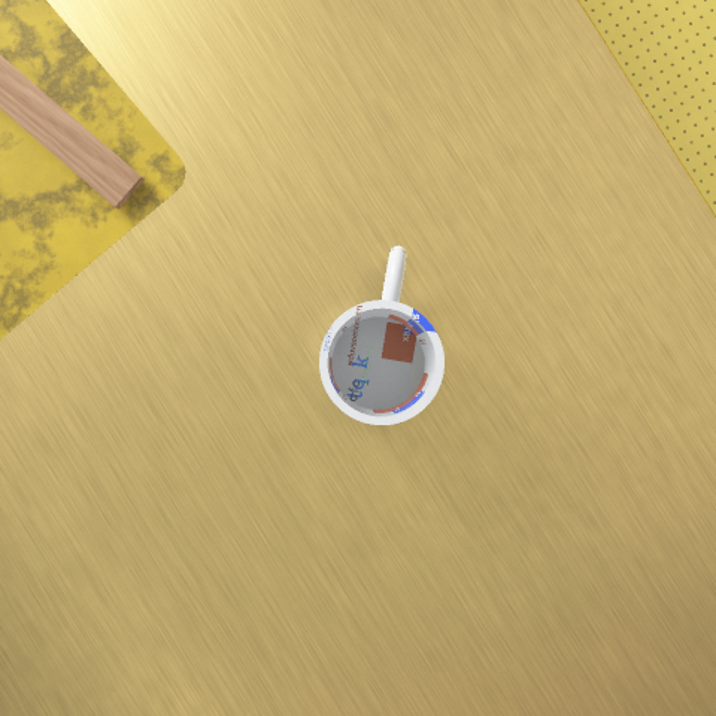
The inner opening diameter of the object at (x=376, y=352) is 6.4 centimeters.
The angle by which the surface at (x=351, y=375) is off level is 0 degrees.
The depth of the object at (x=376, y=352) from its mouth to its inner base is 6.1 centimeters.
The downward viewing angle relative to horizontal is 89 degrees.
